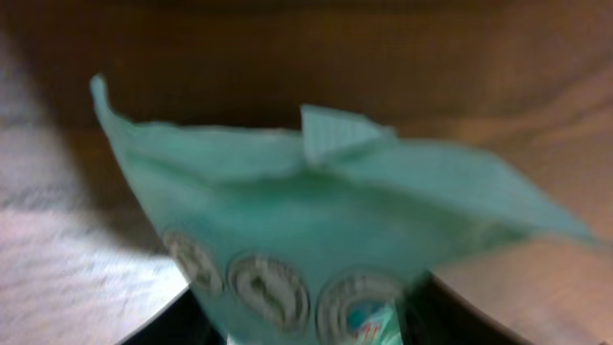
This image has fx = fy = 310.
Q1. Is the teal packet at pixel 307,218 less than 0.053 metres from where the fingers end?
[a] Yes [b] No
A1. [a]

